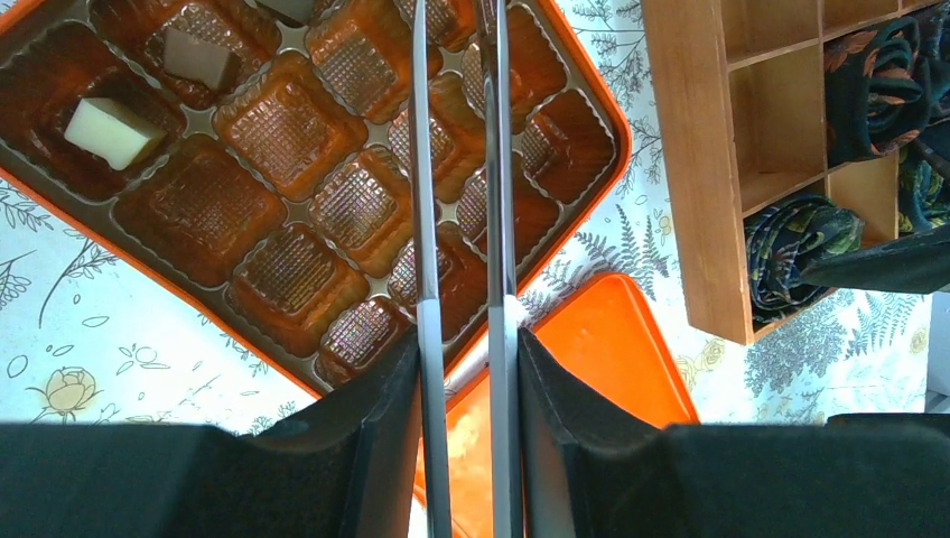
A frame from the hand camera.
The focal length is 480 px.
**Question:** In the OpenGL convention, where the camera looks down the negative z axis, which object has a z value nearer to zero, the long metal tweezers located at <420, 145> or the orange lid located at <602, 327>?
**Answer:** the long metal tweezers

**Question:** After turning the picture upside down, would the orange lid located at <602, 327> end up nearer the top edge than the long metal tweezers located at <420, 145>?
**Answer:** yes

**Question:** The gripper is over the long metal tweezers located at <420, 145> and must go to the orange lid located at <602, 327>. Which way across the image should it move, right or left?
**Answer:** right

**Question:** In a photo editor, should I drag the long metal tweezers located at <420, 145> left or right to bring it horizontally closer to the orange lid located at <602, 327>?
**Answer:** right

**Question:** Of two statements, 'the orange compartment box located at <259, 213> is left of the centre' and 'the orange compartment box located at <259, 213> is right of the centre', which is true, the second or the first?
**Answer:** the first

